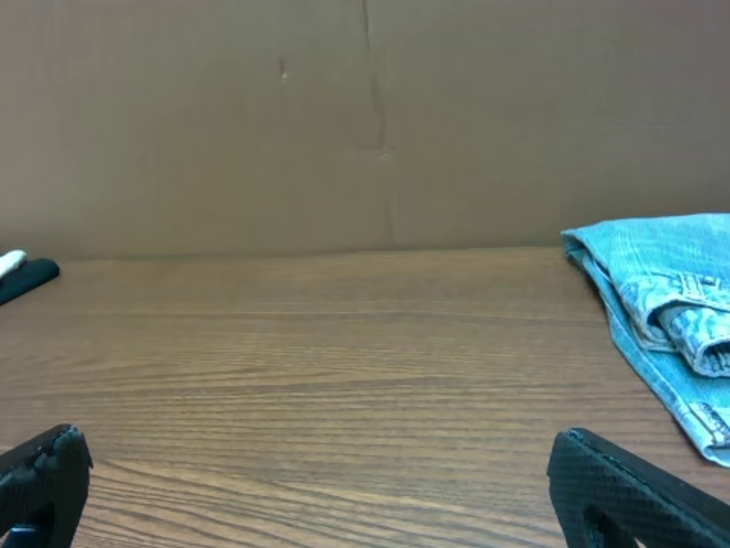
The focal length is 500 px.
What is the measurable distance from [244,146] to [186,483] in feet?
1.363

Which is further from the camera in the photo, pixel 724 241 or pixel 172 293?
pixel 172 293

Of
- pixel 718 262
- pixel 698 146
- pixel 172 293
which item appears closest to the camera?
pixel 718 262

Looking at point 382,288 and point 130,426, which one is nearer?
point 130,426

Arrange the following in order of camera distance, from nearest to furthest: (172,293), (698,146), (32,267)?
(698,146)
(172,293)
(32,267)

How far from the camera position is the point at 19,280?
26.12 inches

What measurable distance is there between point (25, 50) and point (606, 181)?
2.383 feet

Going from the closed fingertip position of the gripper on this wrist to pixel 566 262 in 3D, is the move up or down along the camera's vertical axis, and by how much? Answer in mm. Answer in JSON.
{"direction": "up", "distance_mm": 47}

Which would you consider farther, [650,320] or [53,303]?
[53,303]

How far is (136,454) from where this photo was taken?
35.9 centimetres

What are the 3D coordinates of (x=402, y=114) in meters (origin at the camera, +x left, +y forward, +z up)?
(-0.040, 0.560, 0.179)

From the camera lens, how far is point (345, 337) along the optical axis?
1.572 feet

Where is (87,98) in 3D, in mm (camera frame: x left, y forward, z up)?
(365, 613, 232)

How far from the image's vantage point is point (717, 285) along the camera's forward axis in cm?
38.7

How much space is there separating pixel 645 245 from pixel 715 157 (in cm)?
16.3

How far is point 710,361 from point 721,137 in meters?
0.291

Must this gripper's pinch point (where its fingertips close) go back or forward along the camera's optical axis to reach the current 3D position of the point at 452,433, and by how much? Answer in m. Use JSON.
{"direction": "forward", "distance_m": 0.259}

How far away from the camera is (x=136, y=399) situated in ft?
1.375

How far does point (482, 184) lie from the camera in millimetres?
587

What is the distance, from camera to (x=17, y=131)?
0.658m

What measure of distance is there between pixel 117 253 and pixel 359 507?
60.8cm

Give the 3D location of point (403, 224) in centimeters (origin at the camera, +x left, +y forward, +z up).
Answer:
(-4.7, 63.1, 6.2)

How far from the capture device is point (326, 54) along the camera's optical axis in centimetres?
53.7

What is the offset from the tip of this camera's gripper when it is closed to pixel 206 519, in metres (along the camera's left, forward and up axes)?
(0.091, 0.208, -0.121)

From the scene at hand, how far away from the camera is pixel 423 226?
0.628m

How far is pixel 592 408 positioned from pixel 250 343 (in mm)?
301

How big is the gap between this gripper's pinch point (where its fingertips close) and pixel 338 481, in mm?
249
